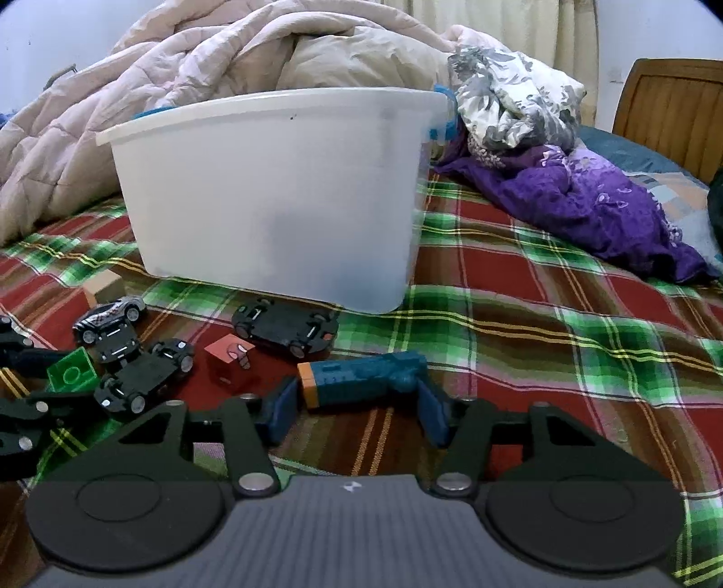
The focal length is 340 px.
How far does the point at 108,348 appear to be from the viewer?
0.163 metres

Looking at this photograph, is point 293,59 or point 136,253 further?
point 293,59

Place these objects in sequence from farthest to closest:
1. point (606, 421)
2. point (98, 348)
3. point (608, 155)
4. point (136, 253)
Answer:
point (608, 155)
point (136, 253)
point (98, 348)
point (606, 421)

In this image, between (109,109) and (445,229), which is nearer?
(445,229)

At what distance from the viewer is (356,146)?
16.3 cm

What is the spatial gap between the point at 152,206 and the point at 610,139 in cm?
118.1

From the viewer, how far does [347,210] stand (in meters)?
0.187

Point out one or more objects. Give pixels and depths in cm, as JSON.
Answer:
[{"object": "plaid blanket", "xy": [542, 326], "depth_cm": 21.1}, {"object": "blue toy", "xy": [361, 377], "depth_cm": 14.1}, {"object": "rumpled pink quilt", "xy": [190, 81], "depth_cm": 48.1}, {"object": "white container", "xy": [275, 194], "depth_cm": 19.2}]

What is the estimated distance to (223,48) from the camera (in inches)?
18.71

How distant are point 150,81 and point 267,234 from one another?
1.868 ft

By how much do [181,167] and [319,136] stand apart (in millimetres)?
105

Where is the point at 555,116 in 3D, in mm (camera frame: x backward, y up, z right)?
(-414, 299, 320)

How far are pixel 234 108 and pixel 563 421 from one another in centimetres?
20.5

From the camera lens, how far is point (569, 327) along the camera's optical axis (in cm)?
20.9

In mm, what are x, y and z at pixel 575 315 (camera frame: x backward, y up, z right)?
(-221, -10, 168)

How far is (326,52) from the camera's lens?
19.20 inches

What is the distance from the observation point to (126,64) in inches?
19.58

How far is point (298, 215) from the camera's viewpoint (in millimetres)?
197
